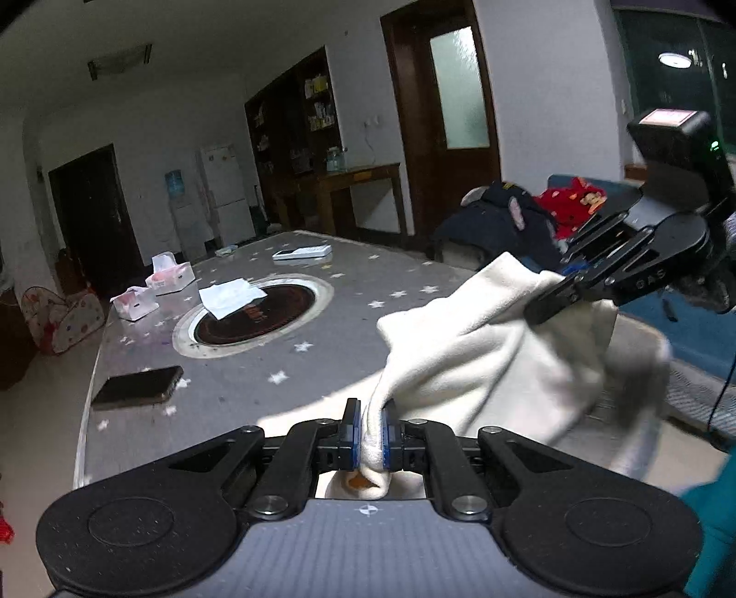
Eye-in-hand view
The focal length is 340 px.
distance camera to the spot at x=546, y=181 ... 167 cm
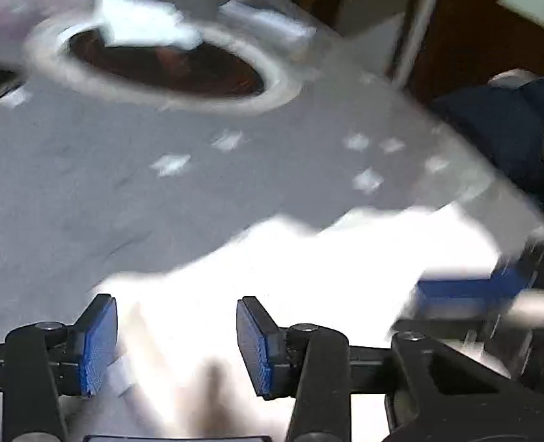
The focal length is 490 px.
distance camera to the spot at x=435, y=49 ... 241 cm
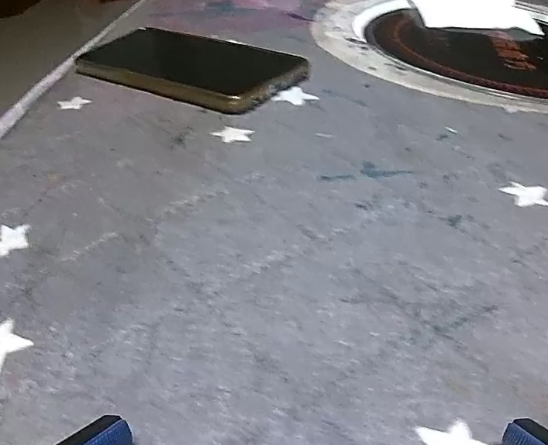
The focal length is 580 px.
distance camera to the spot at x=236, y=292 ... 20 cm
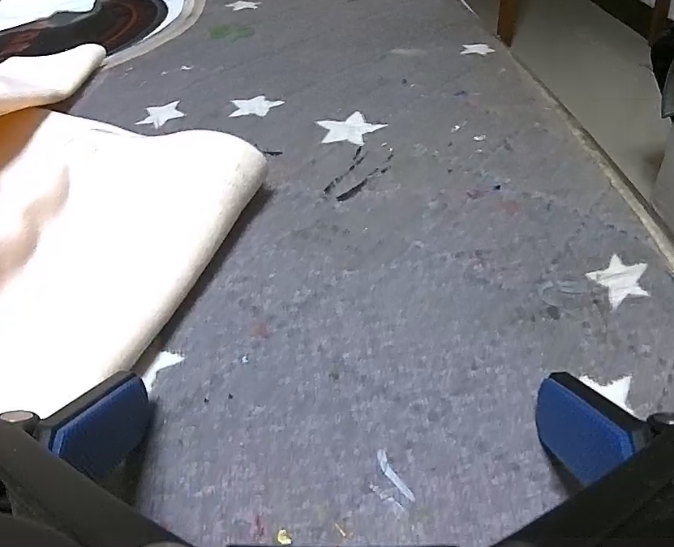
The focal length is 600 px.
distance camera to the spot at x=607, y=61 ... 200 cm
